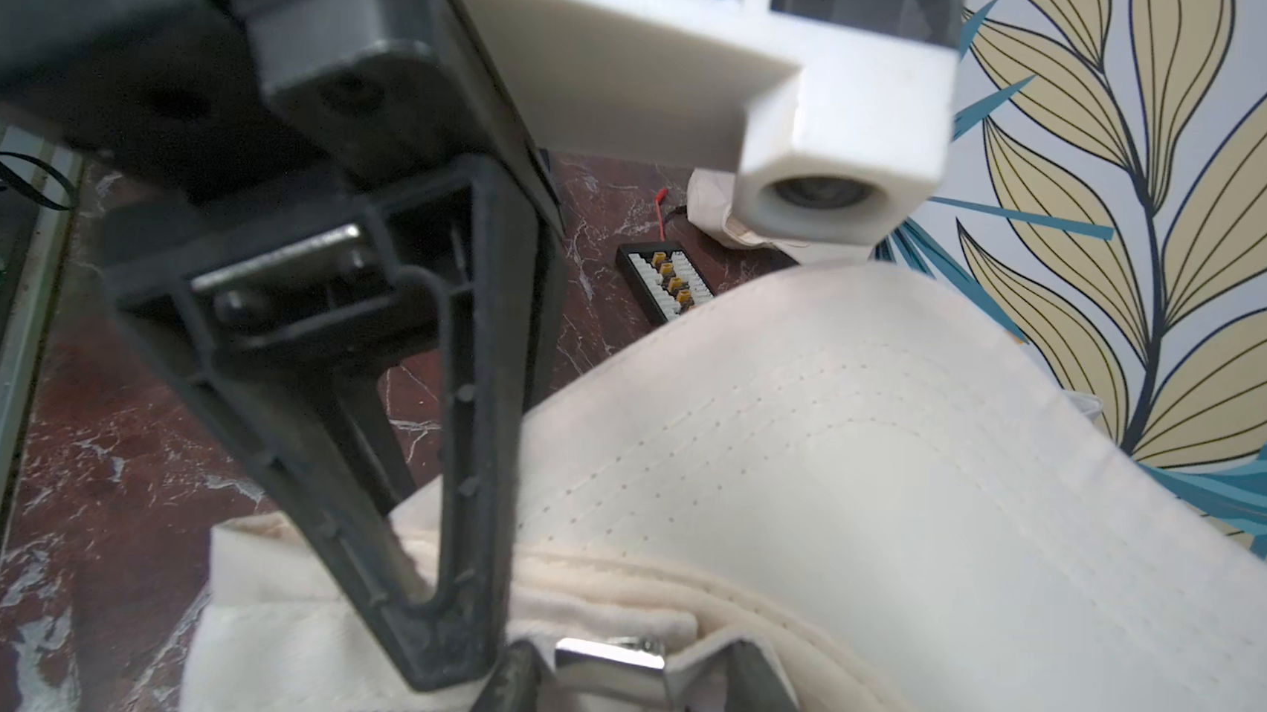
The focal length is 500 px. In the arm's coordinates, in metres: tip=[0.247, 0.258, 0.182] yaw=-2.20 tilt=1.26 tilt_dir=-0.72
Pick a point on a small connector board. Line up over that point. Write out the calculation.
Small connector board: pixel (671, 290)
Spot straight below the gripper: (630, 664)
Offset right in the image ≈ 0.076 m
Offset up in the image ≈ 0.331 m
Image right, in the arm's axes = (cos(yaw), sin(yaw)) = (cos(-2.20), sin(-2.20)) = (-0.589, -0.808)
Image up, in the arm's axes = (-sin(yaw), cos(yaw)) = (0.808, -0.589)
Move = offset right × image right + offset up × image up = 0.076 × (-0.589, -0.808) + 0.331 × (0.808, -0.589) = (0.223, -0.256) m
Target = tip + move = (0.247, 0.258) + (0.223, -0.256) = (0.470, 0.002) m
Distance to move = √(0.223² + (-0.256)²) = 0.340 m
Already lined up (within 0.02 m)? 0.340 ≥ 0.02, so no
